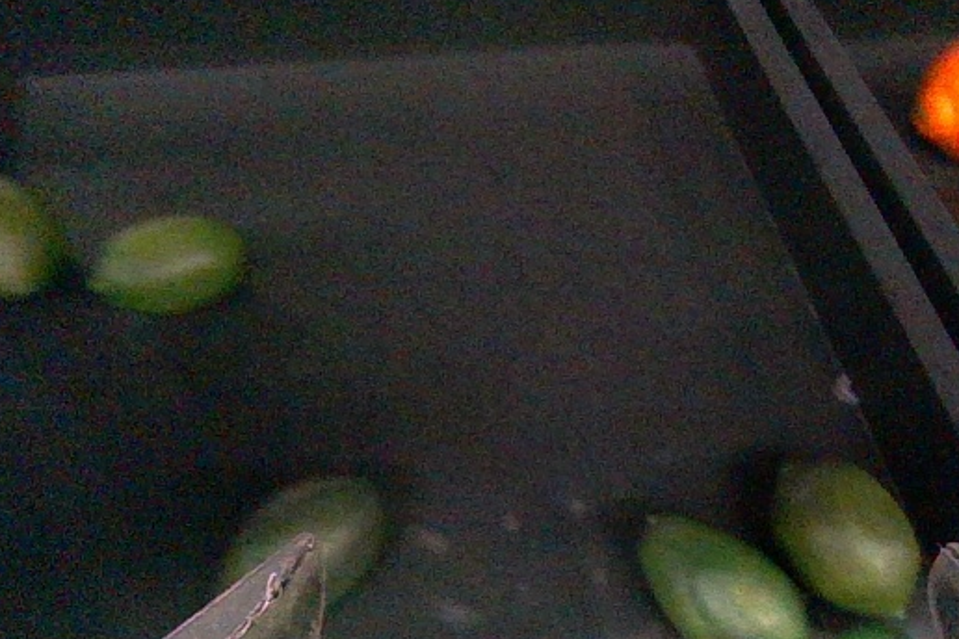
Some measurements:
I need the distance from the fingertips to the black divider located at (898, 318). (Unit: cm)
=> 36.5
